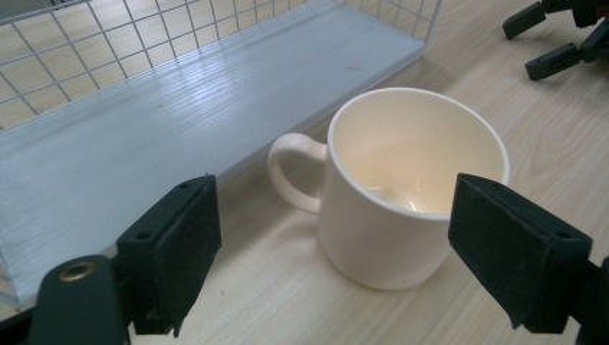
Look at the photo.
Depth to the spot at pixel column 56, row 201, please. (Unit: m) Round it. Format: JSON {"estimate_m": 0.21}
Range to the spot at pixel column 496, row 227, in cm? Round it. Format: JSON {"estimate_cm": 8}
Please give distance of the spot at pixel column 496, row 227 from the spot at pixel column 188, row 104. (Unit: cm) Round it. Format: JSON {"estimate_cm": 25}
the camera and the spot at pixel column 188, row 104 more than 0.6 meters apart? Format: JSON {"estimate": false}
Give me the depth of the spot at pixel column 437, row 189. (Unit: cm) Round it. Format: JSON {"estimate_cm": 20}
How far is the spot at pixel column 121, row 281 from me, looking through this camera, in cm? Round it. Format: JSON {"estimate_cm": 6}
